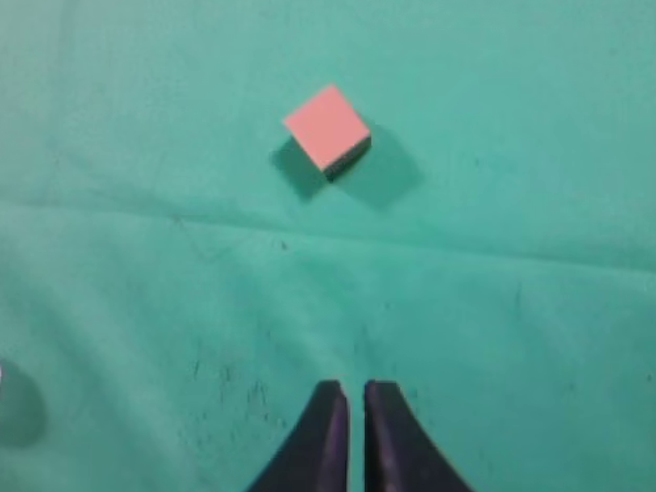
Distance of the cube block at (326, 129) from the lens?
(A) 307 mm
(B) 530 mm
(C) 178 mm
A
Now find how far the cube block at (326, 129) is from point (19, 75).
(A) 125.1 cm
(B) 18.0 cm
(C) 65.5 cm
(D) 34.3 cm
B
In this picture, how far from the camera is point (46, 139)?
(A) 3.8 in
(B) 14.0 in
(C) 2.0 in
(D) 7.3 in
B
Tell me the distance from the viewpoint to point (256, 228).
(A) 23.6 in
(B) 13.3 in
B
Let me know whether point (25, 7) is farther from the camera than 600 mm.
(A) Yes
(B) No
B
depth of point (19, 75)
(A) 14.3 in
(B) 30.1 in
A
